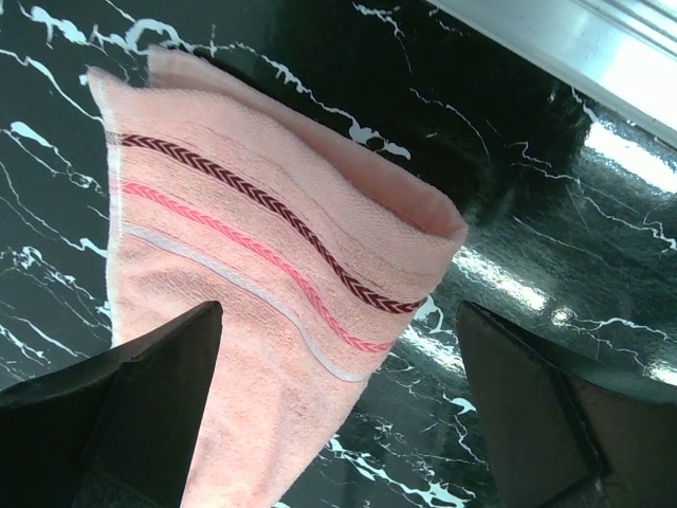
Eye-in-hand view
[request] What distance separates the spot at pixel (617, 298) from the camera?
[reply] The spot at pixel (617, 298) sits about 0.16 meters away.
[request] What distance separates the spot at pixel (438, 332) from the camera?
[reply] The spot at pixel (438, 332) sits about 0.20 meters away.
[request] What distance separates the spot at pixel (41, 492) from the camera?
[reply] The spot at pixel (41, 492) sits about 0.06 meters away.
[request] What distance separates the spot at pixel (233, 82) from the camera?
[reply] The spot at pixel (233, 82) sits about 0.17 meters away.
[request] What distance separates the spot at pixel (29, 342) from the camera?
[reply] The spot at pixel (29, 342) sits about 0.37 meters away.
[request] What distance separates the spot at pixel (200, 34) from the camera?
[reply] The spot at pixel (200, 34) sits about 0.17 meters away.
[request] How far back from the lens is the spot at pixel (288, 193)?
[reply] Approximately 0.17 meters.
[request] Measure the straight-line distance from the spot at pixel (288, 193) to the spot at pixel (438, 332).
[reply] Roughly 0.10 meters in a straight line.
